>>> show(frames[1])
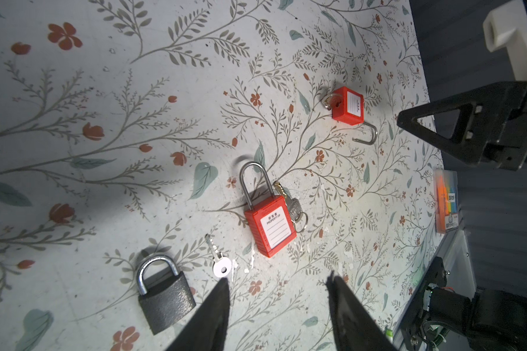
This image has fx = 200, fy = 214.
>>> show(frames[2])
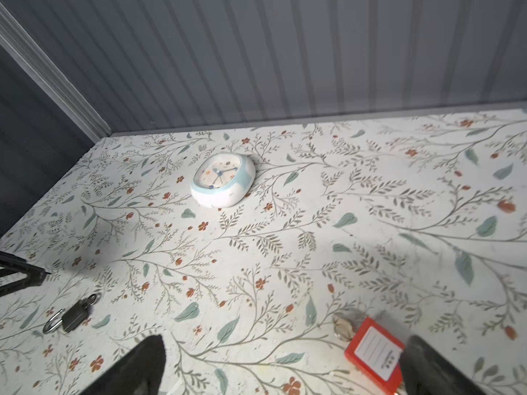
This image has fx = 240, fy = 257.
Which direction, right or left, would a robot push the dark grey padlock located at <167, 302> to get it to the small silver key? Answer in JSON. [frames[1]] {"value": "right"}
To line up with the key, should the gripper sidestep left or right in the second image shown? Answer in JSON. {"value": "left"}
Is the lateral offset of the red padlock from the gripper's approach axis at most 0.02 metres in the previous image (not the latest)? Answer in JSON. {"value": false}
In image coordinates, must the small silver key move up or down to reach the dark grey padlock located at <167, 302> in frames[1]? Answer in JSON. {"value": "down"}
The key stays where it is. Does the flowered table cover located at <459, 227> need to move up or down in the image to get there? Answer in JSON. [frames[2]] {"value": "down"}
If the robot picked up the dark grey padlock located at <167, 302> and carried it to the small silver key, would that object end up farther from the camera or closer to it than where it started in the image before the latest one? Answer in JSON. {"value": "farther"}
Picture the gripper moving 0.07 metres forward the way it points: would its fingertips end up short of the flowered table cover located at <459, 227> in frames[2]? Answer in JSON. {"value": true}
